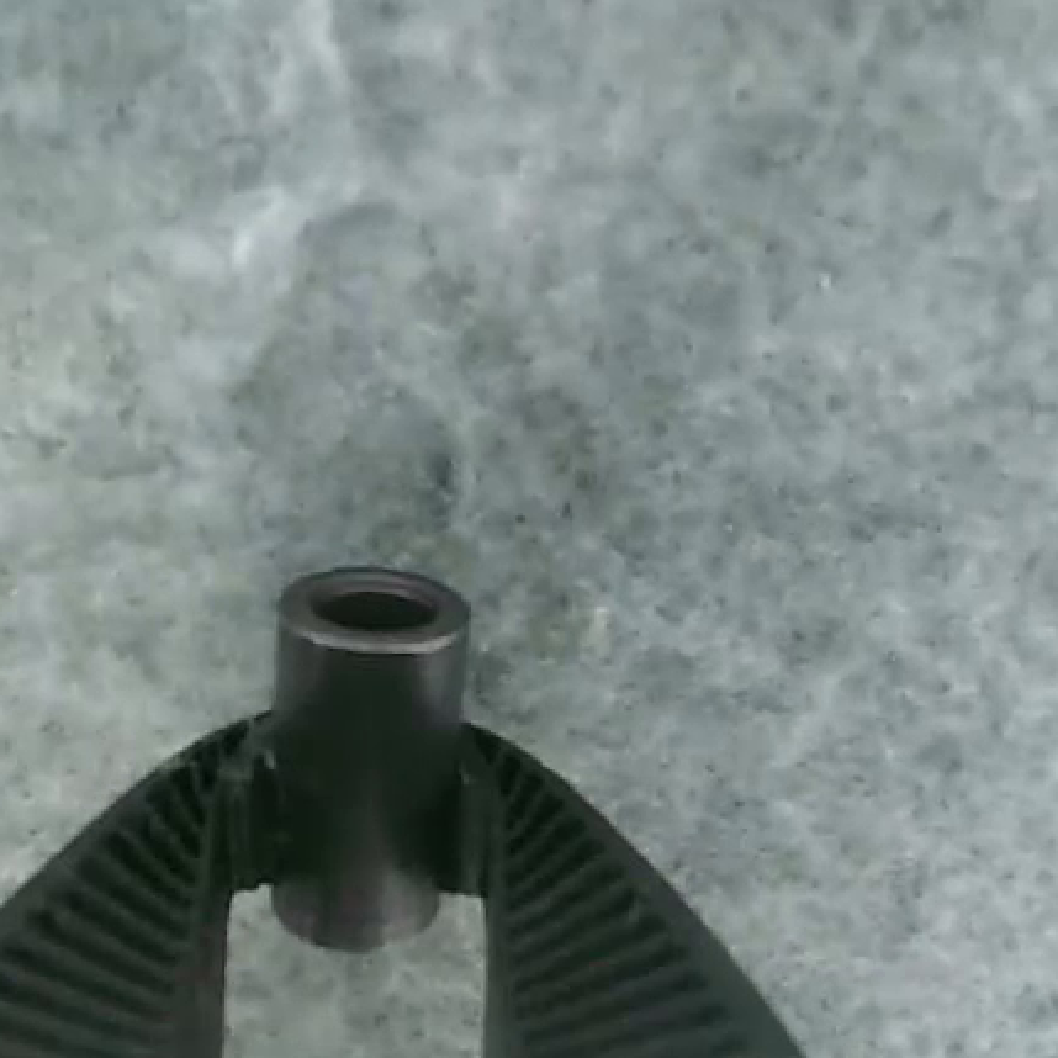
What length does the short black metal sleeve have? Estimated 3.8 centimeters.
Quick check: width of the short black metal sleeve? Roughly 2.0 centimeters.
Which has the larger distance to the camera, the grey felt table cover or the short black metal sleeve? The grey felt table cover is the more distant one.
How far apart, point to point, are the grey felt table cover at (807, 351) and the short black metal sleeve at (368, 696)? That's roughly 6.5 centimeters.
